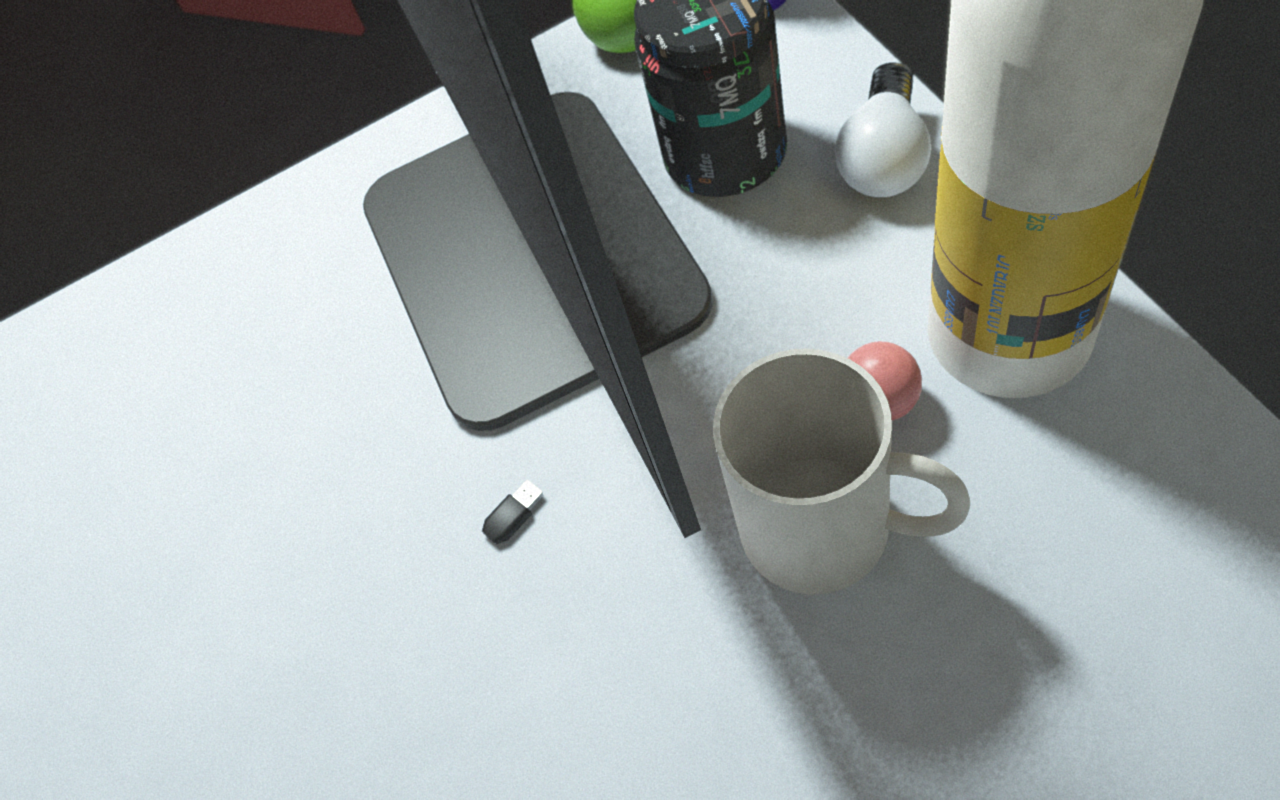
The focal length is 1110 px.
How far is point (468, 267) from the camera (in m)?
0.687
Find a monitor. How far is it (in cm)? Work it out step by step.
Position in the image: (490, 269)
Edge pixels: (421, 347), (654, 197)
Span in the image = √((654 − 421)² + (347 − 197)²) = 277 px
Real span ≈ 17.1 cm
Distance = focal length × real span ÷ span in the image = 1110 × 17.1 ÷ 277 = 68.5 cm
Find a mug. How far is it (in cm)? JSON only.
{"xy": [816, 451], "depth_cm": 57.9}
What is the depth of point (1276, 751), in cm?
48.3
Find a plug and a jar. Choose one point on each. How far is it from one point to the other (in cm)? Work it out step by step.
Plug: at (511, 513), depth ≈ 59.9 cm
Jar: at (713, 91), depth ≈ 60.7 cm
Offset across the image ≈ 25.6 cm
Depth offset = 60.7 − 59.9 = 0.8 cm
Distance = √(offset across the image² + depth offset²) = √(25.6² + 0.8²) = 25.6 cm
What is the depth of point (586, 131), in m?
0.726
